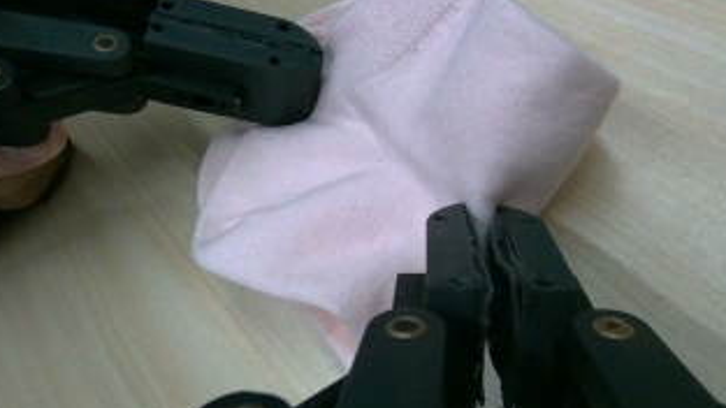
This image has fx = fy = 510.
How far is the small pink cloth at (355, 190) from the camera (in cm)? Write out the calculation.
True size ~ 6.9 cm
Edge pixels: (268, 291), (518, 5)
Apparent size = sqrt((518 - 268)**2 + (291 - 5)**2) = 380 px
Distance from the camera = focal length * true size / apparent size = 510 * 6.9 / 380 = 9.3 cm
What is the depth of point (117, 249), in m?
0.162
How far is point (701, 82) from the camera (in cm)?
11.8
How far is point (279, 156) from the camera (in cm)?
11.5
